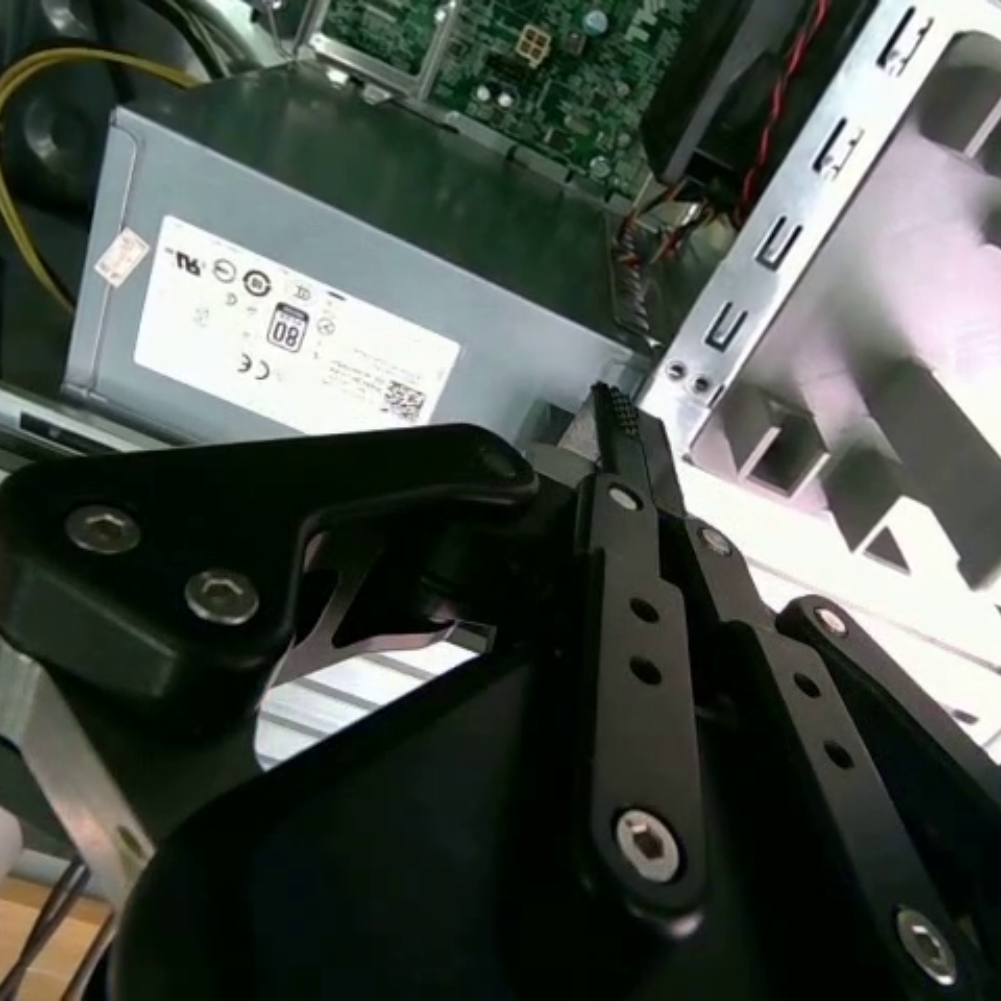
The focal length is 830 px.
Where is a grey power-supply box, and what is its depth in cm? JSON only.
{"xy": [315, 261], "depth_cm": 20.2}
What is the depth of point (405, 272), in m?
0.203
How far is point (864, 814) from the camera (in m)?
0.078
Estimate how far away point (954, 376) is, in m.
0.374
